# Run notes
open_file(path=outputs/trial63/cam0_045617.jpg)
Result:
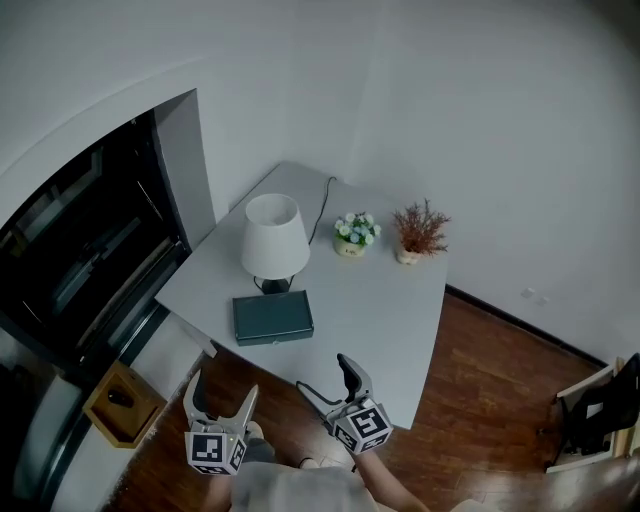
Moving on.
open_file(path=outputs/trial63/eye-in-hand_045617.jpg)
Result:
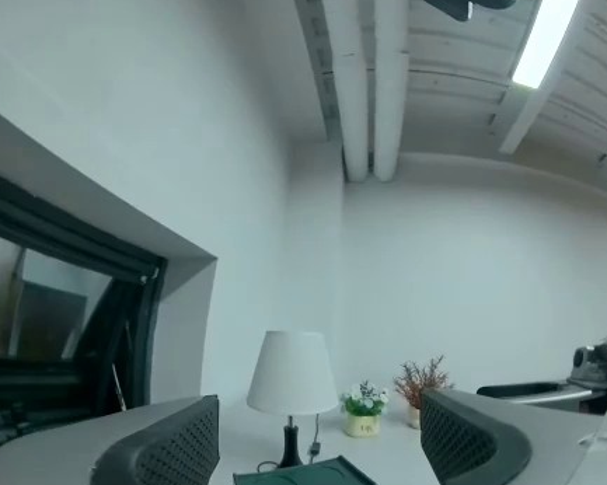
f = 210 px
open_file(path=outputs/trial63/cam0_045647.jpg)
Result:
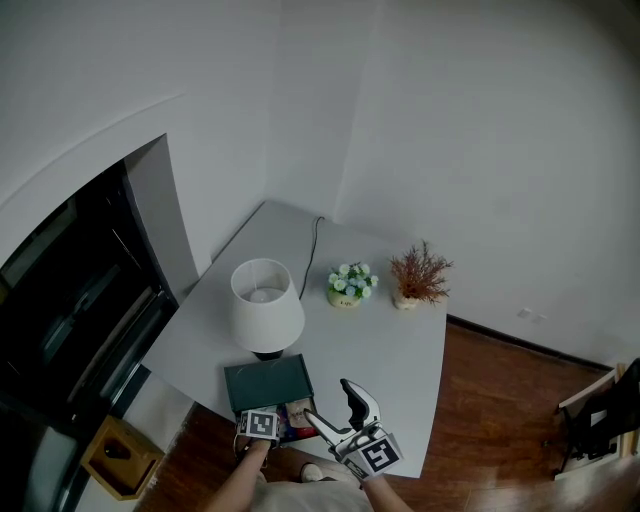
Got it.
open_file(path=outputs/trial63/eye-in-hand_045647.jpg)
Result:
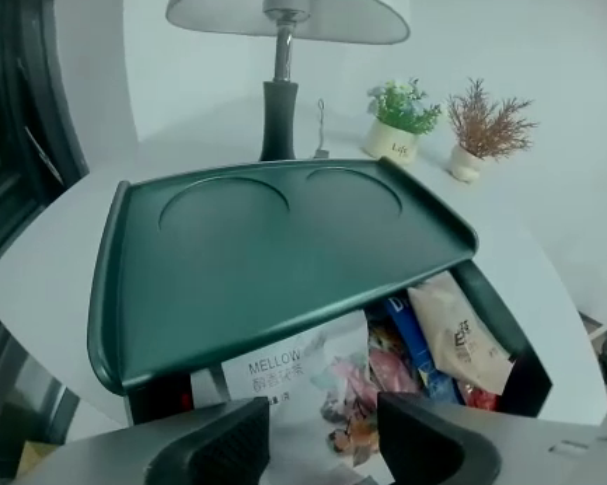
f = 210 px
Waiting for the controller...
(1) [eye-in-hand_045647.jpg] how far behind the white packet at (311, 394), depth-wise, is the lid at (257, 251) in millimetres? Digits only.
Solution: 28
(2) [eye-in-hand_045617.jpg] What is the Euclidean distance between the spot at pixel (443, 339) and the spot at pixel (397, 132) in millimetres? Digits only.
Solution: 1378
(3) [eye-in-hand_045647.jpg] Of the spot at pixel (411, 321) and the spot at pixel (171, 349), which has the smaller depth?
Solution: spot at pixel (171, 349)
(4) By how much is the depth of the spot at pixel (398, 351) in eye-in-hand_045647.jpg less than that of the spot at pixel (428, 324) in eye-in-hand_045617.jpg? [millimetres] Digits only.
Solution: 1051
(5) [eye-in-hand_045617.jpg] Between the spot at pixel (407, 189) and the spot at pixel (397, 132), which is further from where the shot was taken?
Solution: spot at pixel (407, 189)
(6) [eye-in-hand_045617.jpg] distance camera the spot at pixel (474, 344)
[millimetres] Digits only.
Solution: 1030
